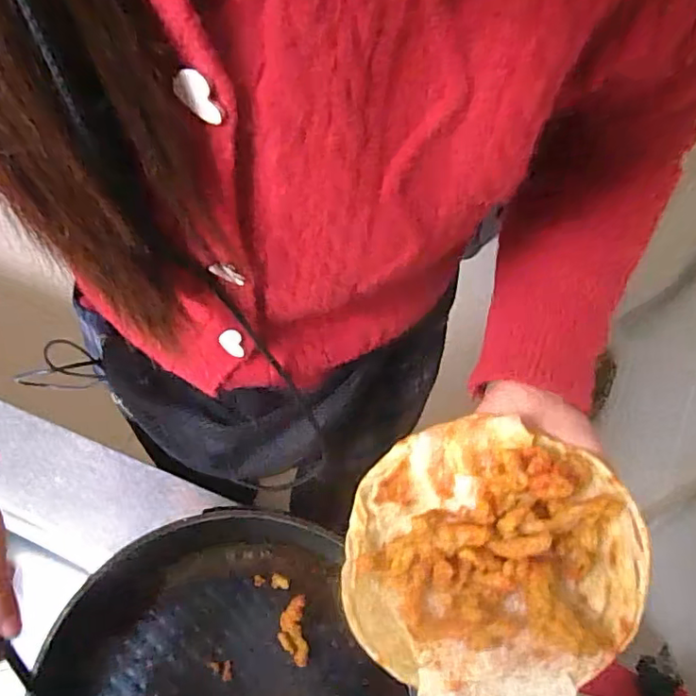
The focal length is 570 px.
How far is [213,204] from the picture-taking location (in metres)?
0.264

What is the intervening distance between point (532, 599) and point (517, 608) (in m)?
0.019

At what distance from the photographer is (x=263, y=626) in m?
0.458

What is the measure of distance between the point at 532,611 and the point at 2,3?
0.325 meters

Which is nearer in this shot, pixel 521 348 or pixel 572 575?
pixel 572 575

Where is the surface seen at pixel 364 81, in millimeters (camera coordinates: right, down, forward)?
(5, -90, 226)

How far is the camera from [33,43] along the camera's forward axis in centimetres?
19.1

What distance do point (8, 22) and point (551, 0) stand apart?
16.5 cm

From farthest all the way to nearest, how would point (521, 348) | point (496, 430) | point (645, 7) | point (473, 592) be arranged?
point (521, 348)
point (496, 430)
point (473, 592)
point (645, 7)

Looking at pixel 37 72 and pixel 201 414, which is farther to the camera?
pixel 201 414

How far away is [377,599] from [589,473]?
0.477 ft

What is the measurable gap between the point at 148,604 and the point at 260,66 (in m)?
0.422

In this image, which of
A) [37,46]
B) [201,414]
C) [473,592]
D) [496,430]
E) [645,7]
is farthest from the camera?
[201,414]

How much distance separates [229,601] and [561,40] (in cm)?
44.6

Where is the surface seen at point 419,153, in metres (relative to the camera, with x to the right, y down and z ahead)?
(0.029, -0.075, 0.256)

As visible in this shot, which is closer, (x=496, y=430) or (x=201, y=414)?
(x=496, y=430)

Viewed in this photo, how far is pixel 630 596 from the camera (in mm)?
297

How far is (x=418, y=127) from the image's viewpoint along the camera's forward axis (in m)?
0.246

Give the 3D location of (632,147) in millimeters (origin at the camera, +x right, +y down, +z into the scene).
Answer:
(167, -111, 373)

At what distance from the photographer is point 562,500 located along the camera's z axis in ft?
1.036

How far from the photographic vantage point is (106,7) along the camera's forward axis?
0.624 ft

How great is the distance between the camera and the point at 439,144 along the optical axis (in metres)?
0.253

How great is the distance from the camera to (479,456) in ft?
1.107
